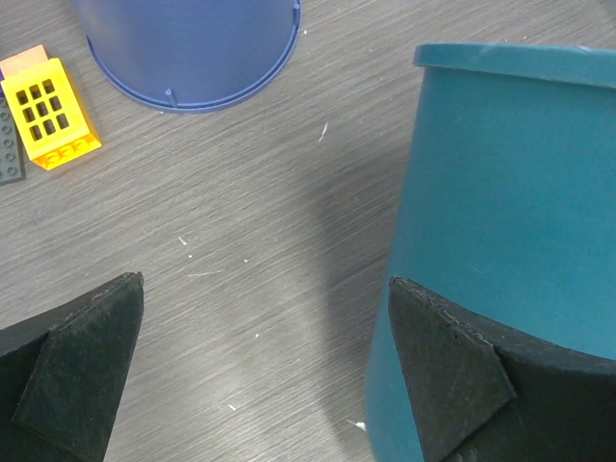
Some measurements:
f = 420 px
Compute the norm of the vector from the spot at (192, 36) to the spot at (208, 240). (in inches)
7.4 inches
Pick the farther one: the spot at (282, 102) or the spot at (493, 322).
The spot at (282, 102)
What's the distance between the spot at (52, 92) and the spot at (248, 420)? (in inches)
14.8 inches
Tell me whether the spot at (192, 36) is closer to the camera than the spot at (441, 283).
No
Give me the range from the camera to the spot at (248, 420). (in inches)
14.9 inches
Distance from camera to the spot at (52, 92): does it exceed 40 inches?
No
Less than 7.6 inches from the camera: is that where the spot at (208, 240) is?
No
